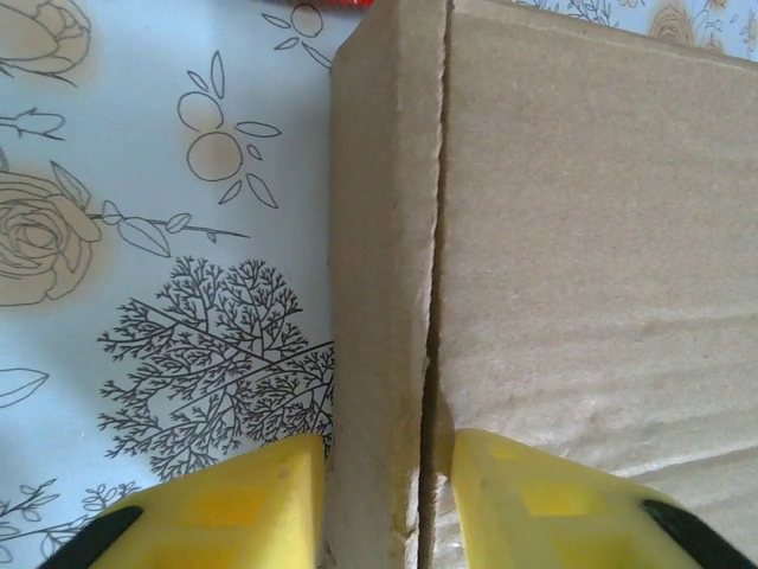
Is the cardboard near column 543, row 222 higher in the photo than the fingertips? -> yes
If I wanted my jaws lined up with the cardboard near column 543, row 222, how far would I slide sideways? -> right 3.2 centimeters
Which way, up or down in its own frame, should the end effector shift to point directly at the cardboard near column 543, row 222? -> up
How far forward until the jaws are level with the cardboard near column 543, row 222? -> 2.6 centimeters
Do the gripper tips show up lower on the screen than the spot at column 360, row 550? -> no
